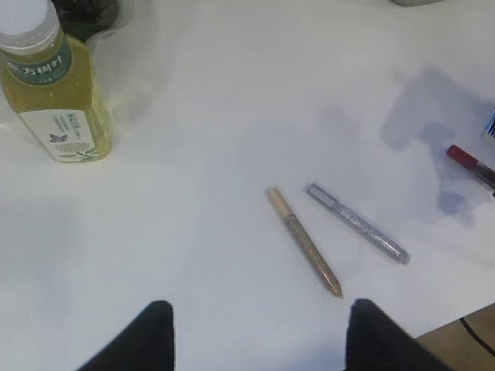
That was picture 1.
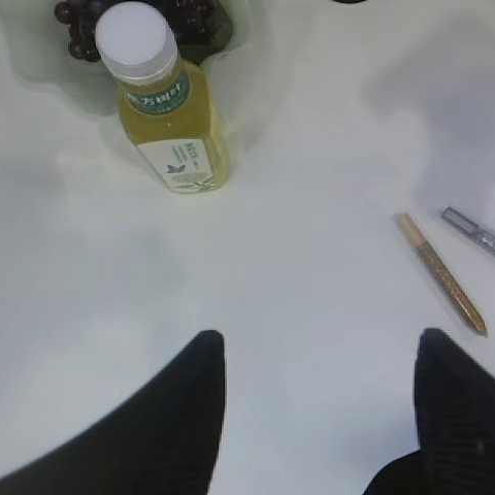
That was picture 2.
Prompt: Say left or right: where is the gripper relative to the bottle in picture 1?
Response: right

